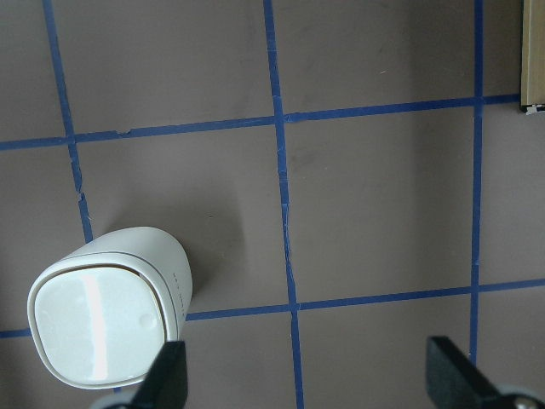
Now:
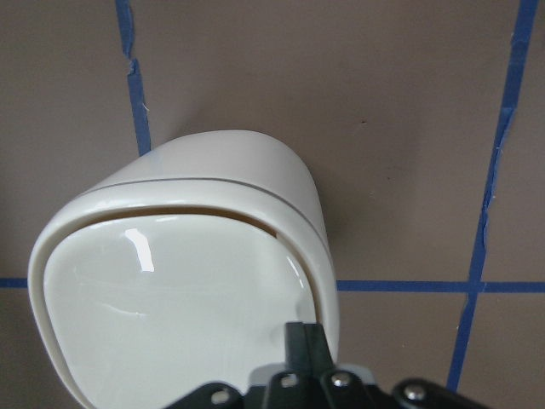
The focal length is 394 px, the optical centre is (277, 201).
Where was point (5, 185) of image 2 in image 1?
[3, 269]
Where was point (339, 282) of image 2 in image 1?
[212, 312]
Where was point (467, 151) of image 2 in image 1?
[269, 227]
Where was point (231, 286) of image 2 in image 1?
[120, 298]
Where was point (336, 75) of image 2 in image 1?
[192, 194]
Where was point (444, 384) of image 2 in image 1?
[293, 377]
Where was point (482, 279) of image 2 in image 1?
[297, 302]
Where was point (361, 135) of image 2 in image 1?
[210, 223]
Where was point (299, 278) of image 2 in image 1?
[150, 292]
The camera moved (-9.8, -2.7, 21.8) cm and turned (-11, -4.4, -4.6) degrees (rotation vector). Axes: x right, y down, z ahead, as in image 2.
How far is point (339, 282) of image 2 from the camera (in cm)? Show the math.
Match in image 1: (212, 312)
Lens distortion: small
With the camera's turn undone = (212, 312) rotated by (11, 4.4, 4.6) degrees = (239, 229)
Shift in x = 239 - 339 = -100 px
Pixels from centre = 239 - 277 = -38 px
Depth = (focal length · move right - pixels from centre · move ahead) / shift = (394 · (-9.8) - (-38) · 21.8) / (-100) = (-3861.2 - (-828.4)) / (-100) = -3032.8 / (-100) = 30.3 cm
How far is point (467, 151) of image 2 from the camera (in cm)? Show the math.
Match in image 1: (269, 227)
Lens distortion: small
With the camera's turn undone = (269, 227) rotated by (11, 4.4, 4.6) degrees = (300, 152)
Shift in x = 300 - 467 = -167 px
Pixels from centre = 300 - 277 = 23 px
Depth = (focal length · move right - pixels from centre · move ahead) / shift = (394 · (-9.8) - 23 · 21.8) / (-167) = (-3861.2 - 501.4) / (-167) = -4362.6 / (-167) = 26.1 cm
